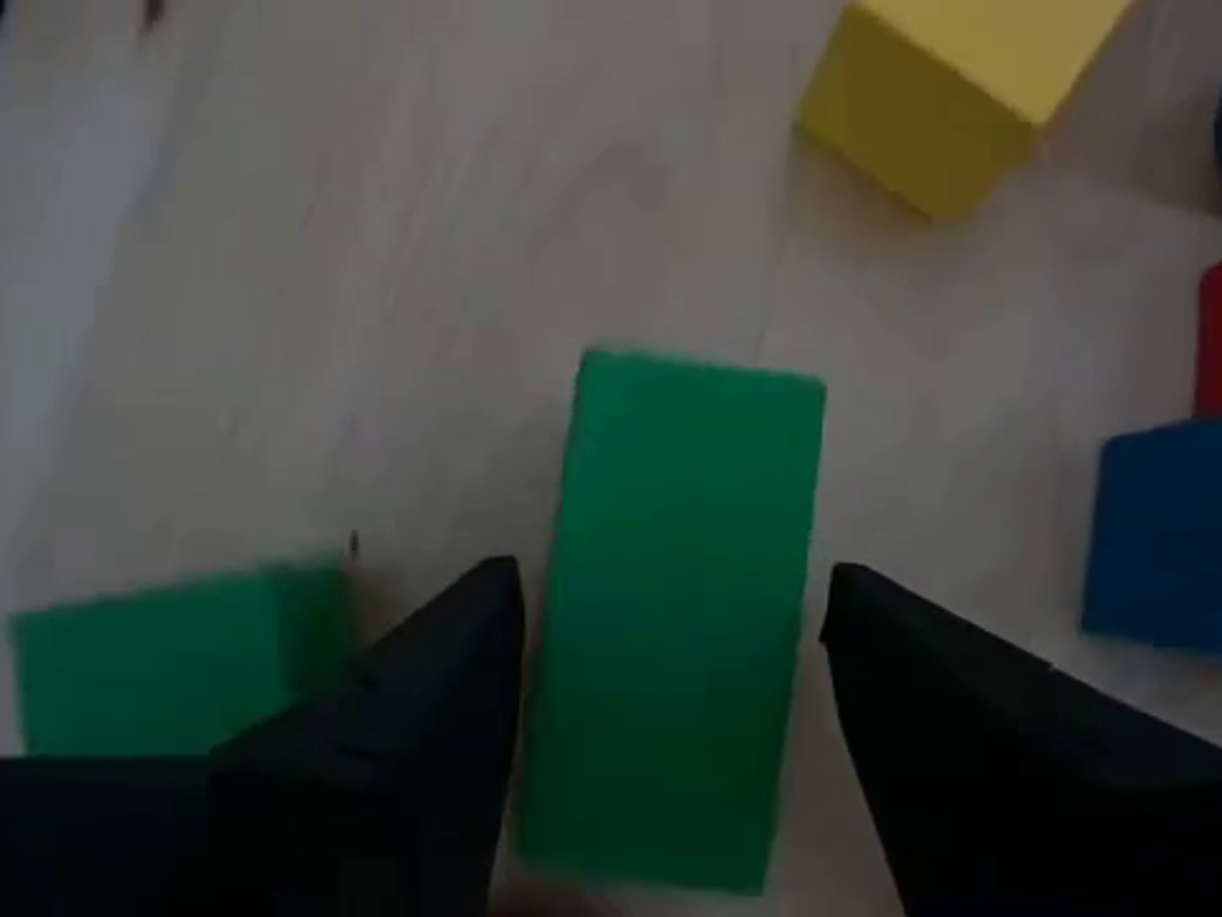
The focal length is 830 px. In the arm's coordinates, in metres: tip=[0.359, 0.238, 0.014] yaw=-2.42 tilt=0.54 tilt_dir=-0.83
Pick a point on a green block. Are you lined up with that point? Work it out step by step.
Green block: pixel (693, 447)
Spot straight below the gripper: (669, 600)
Offset right in the picture: about 0.002 m
Offset up in the picture: about 0.017 m
Picture right, in the arm's axes = (cos(yaw), sin(yaw)) = (cos(-2.42), sin(-2.42)) = (-0.751, -0.661)
Picture up, in the arm's axes = (-sin(yaw), cos(yaw)) = (0.661, -0.751)
Move = offset right * picture right + offset up * picture up = 0.002 * (-0.751, -0.661) + 0.017 * (0.661, -0.751) = (0.010, -0.014) m
New position = tip + move = (0.359, 0.238) + (0.010, -0.014) = (0.369, 0.224) m
Distance to move = sqrt(0.010^2 + (-0.014)^2) = 0.017 m
Lined up (within 0.02 m)? 0.017 < 0.02, so yes
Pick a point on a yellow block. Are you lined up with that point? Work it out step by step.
Yellow block: pixel (948, 75)
Spot straight below the gripper: (669, 600)
Offset right in the picture: about 0.034 m
Offset up in the picture: about 0.065 m
Picture right, in the arm's axes = (cos(yaw), sin(yaw)) = (cos(-2.42), sin(-2.42)) = (-0.751, -0.661)
Picture up, in the arm's axes = (-sin(yaw), cos(yaw)) = (0.661, -0.751)
Move = offset right * picture right + offset up * picture up = 0.034 * (-0.751, -0.661) + 0.065 * (0.661, -0.751) = (0.017, -0.071) m
New position = tip + move = (0.359, 0.238) + (0.017, -0.071) = (0.376, 0.167) m
Distance to move = sqrt(0.017^2 + (-0.071)^2) = 0.073 m
Lined up (within 0.02 m)? 0.073 >= 0.02, so no
